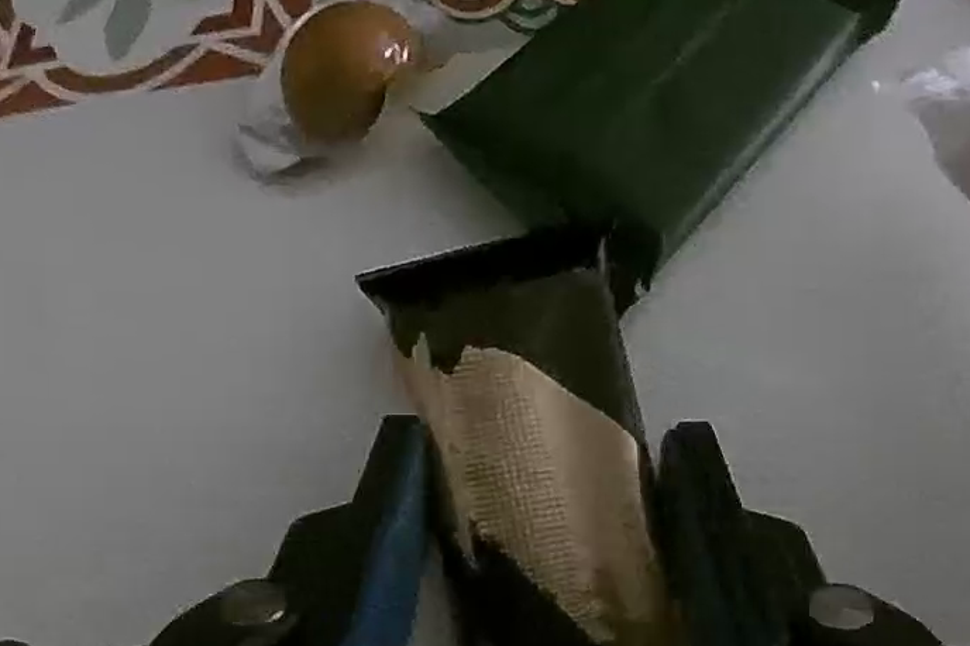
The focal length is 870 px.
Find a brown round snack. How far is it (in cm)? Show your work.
Position in the image: (347, 54)
Endpoints: (298, 128), (384, 6)
Size in the image = sqrt((384 - 298)**2 + (128 - 6)**2) = 149 px
Physical size ~ 2.8 cm
Depth = focal length * physical size / size in the image = 870 * 2.8 / 149 = 16.3 cm
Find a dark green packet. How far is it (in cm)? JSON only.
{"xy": [629, 117], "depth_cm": 14.9}
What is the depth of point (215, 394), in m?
0.131
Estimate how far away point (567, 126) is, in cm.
14.8
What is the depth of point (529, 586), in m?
0.104
